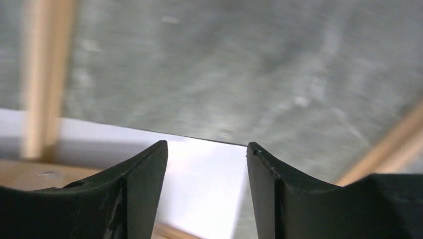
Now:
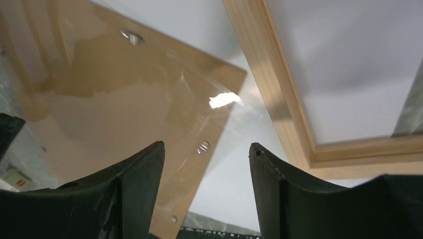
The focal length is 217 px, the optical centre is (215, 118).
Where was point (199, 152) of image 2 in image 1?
out of view
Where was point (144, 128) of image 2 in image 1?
out of view
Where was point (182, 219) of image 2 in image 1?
out of view
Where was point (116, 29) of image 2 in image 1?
hidden
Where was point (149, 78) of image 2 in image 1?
hidden
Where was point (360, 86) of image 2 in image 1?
hidden
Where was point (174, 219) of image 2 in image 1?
out of view
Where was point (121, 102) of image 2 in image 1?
hidden
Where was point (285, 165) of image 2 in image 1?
on the gripper
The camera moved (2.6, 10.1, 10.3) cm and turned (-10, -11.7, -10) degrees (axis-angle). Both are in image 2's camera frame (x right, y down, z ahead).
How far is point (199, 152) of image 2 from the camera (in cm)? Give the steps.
Match in image 1: out of view, so can't triangulate
Depth ~ 24.5 cm
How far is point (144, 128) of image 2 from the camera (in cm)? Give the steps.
Match in image 1: out of view, so can't triangulate
Depth ~ 25.6 cm
